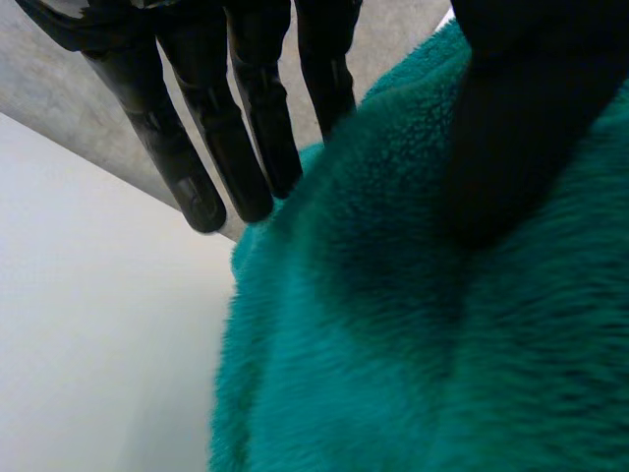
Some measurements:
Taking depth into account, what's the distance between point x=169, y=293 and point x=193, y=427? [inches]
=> Roughly 5.4 inches.
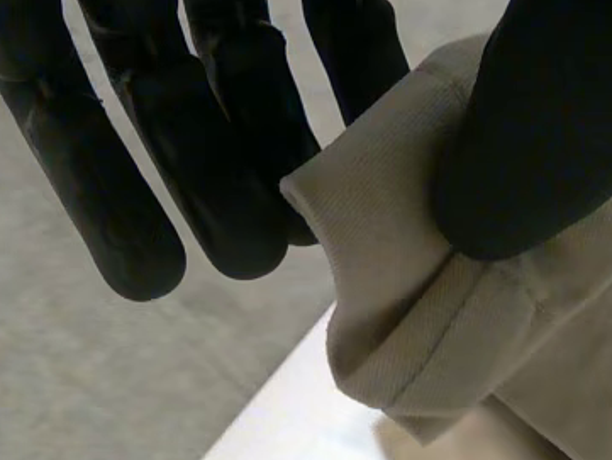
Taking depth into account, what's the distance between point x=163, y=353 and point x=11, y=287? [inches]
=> Roughly 6.0 inches.
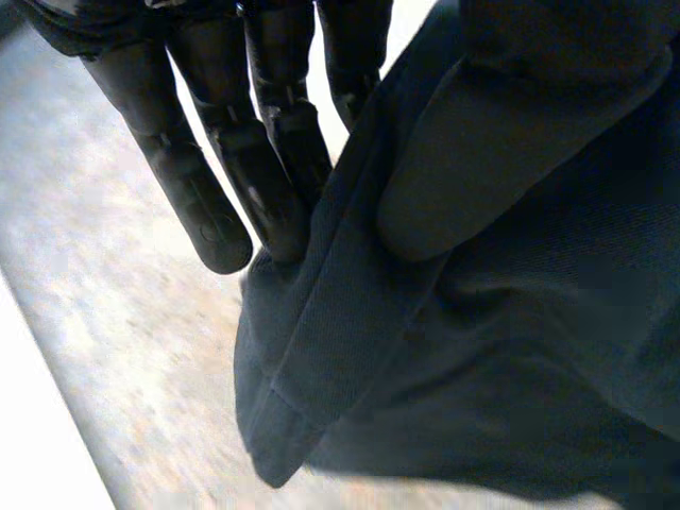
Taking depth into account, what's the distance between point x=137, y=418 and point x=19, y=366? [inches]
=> Roughly 9.1 inches.
